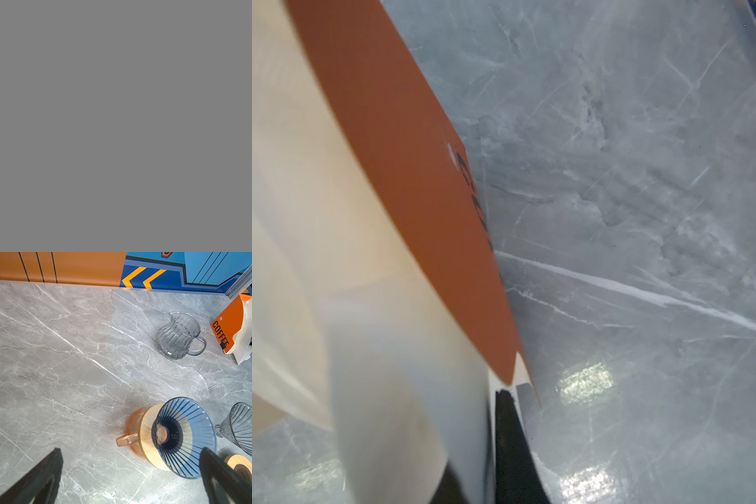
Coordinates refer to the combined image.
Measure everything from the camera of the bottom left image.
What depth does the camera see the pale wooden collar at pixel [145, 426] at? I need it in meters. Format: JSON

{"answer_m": 0.230}

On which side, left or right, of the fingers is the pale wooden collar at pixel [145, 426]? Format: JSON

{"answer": "right"}

